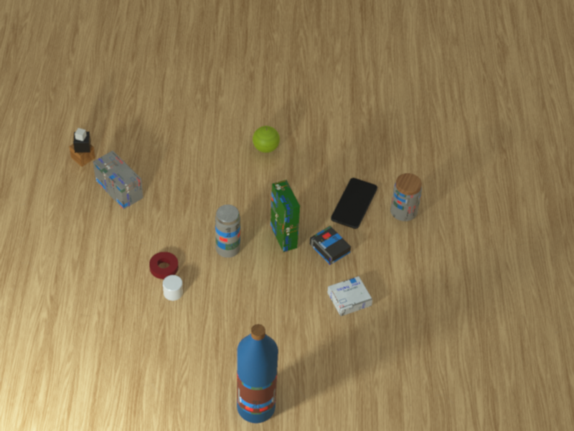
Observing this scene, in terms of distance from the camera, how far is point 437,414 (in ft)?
8.608

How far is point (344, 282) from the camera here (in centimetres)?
281.8

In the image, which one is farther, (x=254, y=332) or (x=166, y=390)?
(x=166, y=390)

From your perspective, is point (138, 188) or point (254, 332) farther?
point (138, 188)

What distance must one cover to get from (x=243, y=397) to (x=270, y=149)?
2.647 feet

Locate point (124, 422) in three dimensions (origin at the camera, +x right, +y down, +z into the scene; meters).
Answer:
(-0.366, 0.466, 2.583)

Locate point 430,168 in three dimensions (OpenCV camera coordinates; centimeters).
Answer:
(38.9, -12.7, 310.6)

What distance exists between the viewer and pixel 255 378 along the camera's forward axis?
8.021 ft

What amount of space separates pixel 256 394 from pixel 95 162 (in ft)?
2.721

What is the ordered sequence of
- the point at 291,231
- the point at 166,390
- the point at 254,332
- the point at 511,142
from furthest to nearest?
1. the point at 511,142
2. the point at 291,231
3. the point at 166,390
4. the point at 254,332

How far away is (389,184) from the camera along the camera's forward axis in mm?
3063

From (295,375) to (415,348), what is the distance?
0.980 feet

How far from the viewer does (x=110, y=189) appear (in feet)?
9.769

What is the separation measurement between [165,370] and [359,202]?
0.703 m

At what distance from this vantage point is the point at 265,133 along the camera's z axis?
3074mm

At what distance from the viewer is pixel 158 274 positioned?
2.827 m

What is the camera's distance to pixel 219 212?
2.793 metres

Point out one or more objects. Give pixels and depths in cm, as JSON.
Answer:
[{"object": "box", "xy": [349, 296], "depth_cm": 279.3}]
